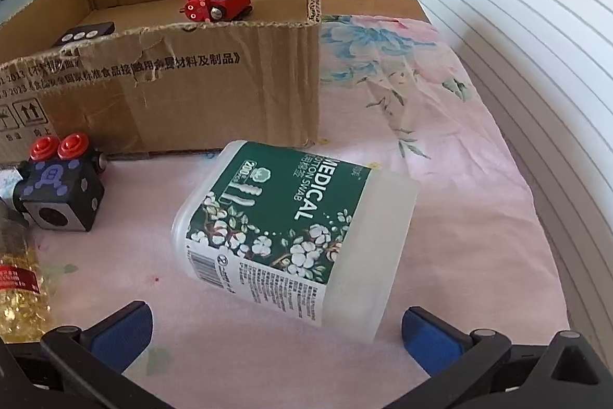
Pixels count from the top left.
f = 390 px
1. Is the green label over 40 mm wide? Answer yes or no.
yes
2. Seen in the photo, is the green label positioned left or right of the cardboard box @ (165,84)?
right
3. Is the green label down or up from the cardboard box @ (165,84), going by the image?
down
